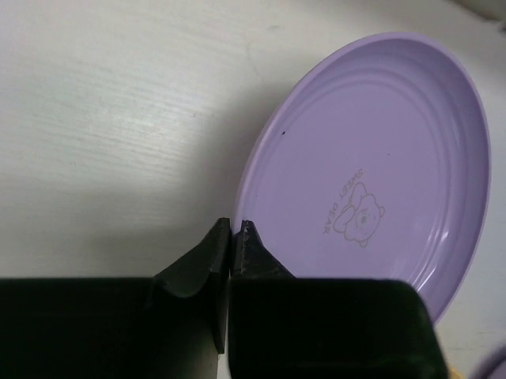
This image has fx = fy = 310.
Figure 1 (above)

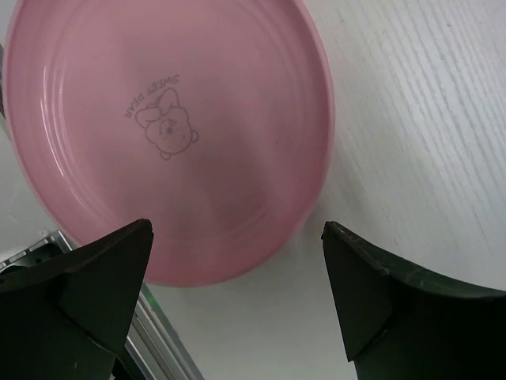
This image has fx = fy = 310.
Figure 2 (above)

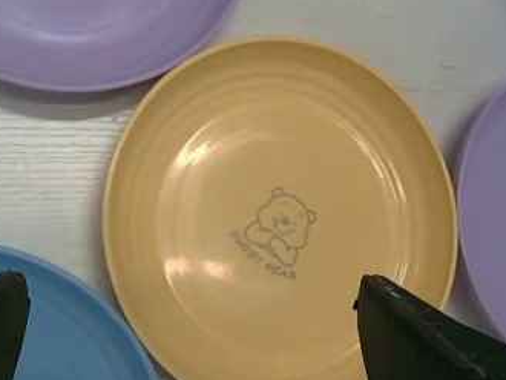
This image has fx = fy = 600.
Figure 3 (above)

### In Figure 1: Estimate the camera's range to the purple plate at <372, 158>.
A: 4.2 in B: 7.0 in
B: 7.0 in

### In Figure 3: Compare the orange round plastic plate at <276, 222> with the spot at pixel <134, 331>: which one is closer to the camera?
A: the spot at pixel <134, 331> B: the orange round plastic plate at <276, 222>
A: the spot at pixel <134, 331>

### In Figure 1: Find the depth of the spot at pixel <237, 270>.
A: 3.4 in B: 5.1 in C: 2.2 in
A: 3.4 in

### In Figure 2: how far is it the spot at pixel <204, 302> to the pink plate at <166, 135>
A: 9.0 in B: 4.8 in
B: 4.8 in

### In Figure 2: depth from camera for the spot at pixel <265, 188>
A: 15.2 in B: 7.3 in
B: 7.3 in

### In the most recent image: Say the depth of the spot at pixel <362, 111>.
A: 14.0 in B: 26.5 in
A: 14.0 in

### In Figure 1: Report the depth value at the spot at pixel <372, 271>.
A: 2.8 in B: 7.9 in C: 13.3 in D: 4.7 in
B: 7.9 in

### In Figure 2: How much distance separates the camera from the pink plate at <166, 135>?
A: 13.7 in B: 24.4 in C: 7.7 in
C: 7.7 in

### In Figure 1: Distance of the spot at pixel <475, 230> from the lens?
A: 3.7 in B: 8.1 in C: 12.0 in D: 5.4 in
B: 8.1 in

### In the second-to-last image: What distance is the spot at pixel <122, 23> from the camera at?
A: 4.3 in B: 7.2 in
B: 7.2 in

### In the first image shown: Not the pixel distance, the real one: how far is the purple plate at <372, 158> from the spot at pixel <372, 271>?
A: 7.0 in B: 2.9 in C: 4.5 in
B: 2.9 in

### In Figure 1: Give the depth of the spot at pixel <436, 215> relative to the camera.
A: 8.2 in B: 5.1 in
A: 8.2 in

